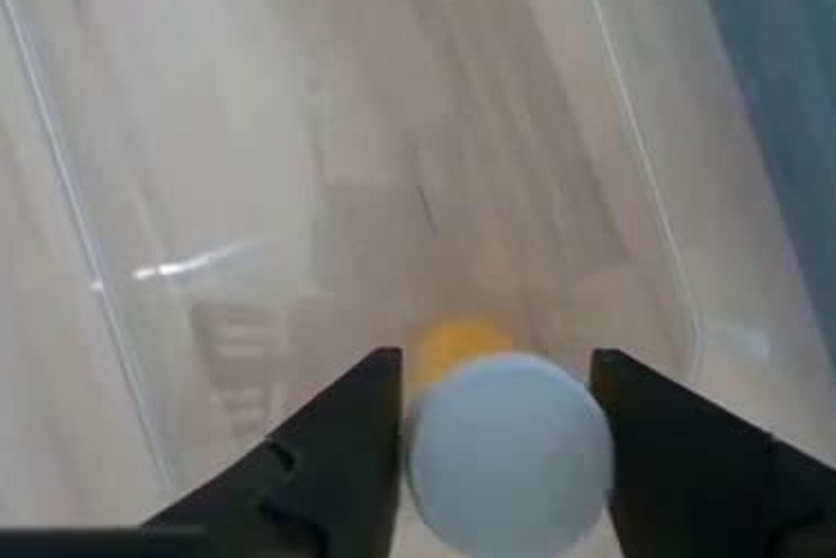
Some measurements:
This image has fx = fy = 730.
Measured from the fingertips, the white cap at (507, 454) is 25 millimeters away.
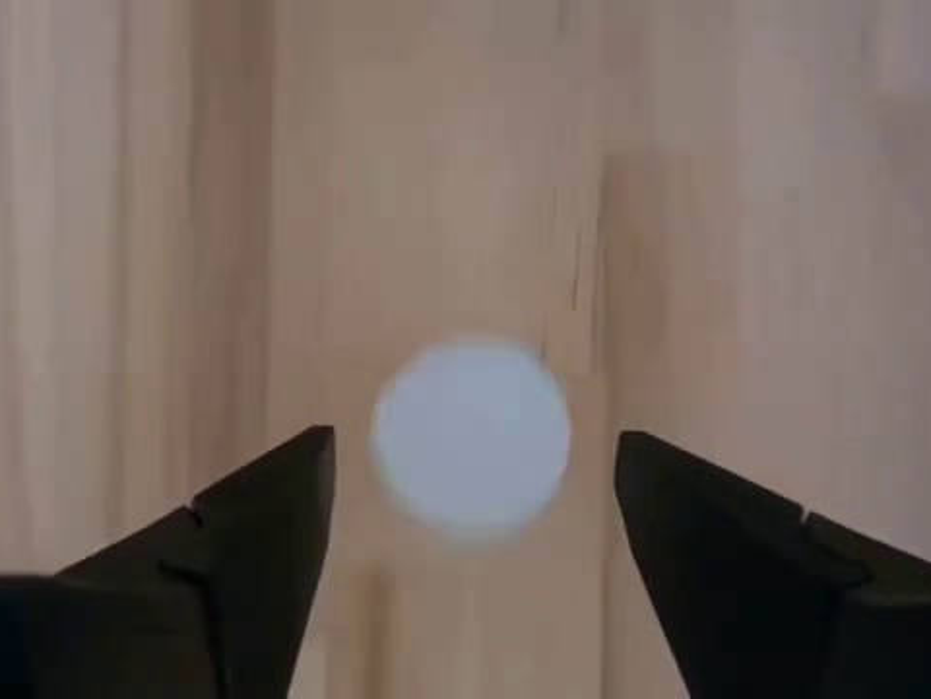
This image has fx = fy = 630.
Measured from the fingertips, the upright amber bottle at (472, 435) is 29 millimeters away.
